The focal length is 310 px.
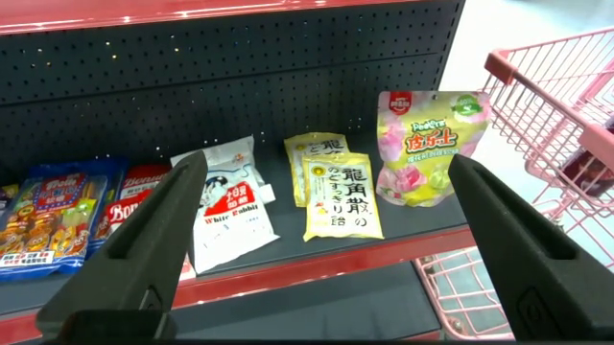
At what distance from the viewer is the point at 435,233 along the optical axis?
53.7 cm

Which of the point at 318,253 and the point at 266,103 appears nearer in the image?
the point at 318,253

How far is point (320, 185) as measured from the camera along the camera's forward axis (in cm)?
56.7

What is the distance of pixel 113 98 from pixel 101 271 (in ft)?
1.881

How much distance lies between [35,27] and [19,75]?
0.414 m

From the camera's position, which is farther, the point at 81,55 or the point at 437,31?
the point at 437,31

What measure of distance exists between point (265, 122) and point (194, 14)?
1.456 ft

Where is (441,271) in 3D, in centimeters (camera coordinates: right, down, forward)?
(38.3, 26.6, 90.1)

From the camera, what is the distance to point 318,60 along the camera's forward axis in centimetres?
58.0

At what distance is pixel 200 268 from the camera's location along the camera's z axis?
1.597 feet

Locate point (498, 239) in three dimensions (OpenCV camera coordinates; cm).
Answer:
(6.0, 1.9, 9.9)

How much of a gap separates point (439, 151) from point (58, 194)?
0.657 meters

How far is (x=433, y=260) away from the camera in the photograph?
0.925m

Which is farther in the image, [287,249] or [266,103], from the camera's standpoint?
[266,103]

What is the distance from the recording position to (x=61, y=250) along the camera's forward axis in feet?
1.581

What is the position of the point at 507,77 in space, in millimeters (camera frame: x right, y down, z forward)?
(319, -163, 504)

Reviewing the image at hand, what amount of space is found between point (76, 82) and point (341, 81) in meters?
0.459

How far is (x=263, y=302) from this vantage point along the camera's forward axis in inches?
32.98

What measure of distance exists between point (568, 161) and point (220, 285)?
537 mm

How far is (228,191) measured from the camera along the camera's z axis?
0.538 meters

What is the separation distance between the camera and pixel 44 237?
19.52 inches
